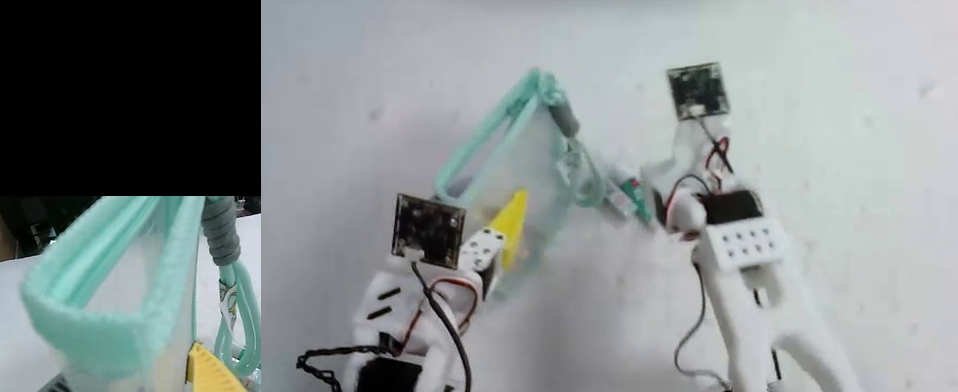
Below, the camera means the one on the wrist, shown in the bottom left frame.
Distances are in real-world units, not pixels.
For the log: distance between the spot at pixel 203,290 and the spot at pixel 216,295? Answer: about 0.018 meters
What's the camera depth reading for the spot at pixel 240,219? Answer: about 0.490 meters
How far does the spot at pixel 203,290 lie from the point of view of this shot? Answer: about 0.355 meters
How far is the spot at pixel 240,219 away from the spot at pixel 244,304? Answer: about 0.351 meters
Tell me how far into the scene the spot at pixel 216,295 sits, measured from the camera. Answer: about 0.346 meters
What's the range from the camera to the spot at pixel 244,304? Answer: about 0.192 meters
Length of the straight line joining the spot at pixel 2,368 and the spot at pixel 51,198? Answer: about 0.381 meters
